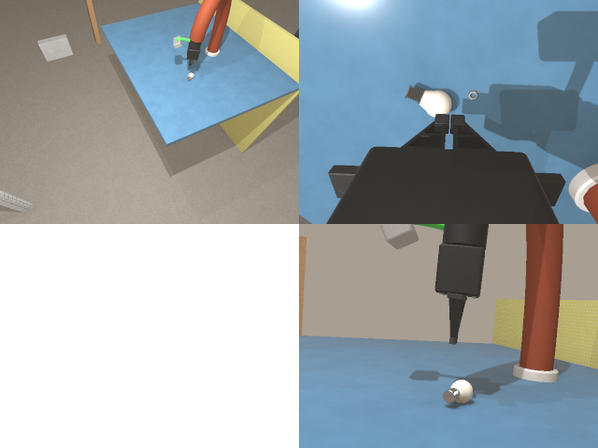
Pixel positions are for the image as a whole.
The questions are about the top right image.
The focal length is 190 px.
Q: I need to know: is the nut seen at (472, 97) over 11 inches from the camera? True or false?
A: false
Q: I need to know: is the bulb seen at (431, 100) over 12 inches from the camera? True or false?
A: false
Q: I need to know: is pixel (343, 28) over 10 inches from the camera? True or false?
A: false
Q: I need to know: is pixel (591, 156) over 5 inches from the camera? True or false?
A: true
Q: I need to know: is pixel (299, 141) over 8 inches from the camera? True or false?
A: true
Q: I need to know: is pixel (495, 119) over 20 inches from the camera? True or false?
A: false
